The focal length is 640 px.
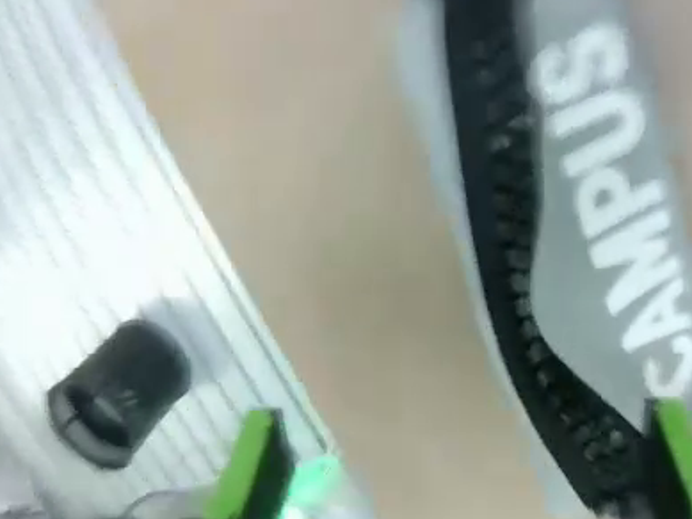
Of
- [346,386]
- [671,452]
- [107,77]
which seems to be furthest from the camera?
[107,77]

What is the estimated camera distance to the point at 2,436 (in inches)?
25.14

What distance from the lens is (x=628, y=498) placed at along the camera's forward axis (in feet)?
0.681

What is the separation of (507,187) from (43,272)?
470mm

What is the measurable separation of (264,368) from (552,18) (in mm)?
379

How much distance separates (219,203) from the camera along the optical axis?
0.972 ft

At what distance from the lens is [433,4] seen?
0.581 ft

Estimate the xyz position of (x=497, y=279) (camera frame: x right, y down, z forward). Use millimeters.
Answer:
(44, 6, 185)

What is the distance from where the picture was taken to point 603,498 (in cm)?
20.9

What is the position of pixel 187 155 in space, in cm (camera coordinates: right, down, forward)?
(-7.4, -4.8, 29.2)

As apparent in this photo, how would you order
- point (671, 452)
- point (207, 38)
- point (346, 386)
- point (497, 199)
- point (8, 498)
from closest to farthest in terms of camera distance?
1. point (671, 452)
2. point (497, 199)
3. point (207, 38)
4. point (346, 386)
5. point (8, 498)

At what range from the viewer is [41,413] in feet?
1.985

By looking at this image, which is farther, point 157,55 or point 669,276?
point 157,55

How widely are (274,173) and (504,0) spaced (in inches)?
5.51

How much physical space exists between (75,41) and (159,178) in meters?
0.124

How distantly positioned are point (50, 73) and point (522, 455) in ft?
1.394

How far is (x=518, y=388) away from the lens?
7.77 inches

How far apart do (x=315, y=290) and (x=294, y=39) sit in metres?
0.114

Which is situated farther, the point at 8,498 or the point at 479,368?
the point at 8,498

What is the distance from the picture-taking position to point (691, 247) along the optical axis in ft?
0.798

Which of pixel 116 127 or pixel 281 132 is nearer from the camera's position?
pixel 281 132

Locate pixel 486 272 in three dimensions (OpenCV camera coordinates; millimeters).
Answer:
(41, 4, 185)

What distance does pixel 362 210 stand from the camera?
0.279 metres
